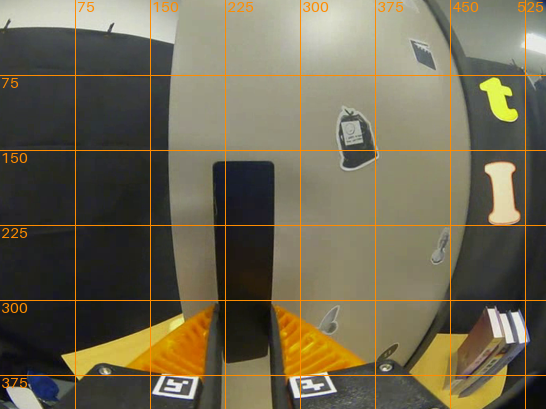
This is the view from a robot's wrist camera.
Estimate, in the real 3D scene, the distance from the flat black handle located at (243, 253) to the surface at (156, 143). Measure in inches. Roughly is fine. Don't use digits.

Forty-two inches

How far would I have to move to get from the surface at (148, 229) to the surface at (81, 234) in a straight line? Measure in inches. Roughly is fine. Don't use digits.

Twelve inches

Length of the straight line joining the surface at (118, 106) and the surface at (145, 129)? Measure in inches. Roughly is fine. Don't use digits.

Seven inches

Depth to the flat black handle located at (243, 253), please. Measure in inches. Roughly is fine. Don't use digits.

Five inches

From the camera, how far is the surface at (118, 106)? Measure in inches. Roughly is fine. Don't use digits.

Thirty-four inches

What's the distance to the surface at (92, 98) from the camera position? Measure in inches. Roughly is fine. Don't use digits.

Thirty inches

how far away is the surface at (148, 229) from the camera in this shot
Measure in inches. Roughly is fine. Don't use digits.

Forty inches

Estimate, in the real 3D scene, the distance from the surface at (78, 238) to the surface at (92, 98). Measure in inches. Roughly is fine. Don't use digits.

Twenty-five inches

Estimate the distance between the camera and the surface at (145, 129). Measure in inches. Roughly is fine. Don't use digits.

Thirty-eight inches

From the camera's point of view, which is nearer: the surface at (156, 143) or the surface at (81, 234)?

The surface at (81, 234)

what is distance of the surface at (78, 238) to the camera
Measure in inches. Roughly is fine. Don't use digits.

Thirty-one inches

